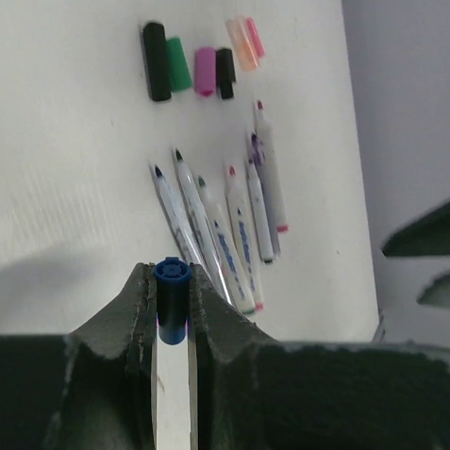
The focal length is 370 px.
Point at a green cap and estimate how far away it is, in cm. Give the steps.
Location: (181, 82)
Edge pixels: (174, 37), (182, 90)
Span in the image = √((182 - 174)² + (90 - 37)²) = 54 px
Physical span ≈ 3.0 cm
Depth = focal length × physical span / span in the image = 370 × 3.0 / 54 = 20.6 cm
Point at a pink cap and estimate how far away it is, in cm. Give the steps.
Location: (205, 87)
Edge pixels: (205, 47), (205, 96)
Span in the image = 96 - 47 = 49 px
Physical span ≈ 3.2 cm
Depth = focal length × physical span / span in the image = 370 × 3.2 / 49 = 24.2 cm
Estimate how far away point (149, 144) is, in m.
0.209
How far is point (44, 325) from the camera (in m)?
0.157
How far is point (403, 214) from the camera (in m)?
0.573
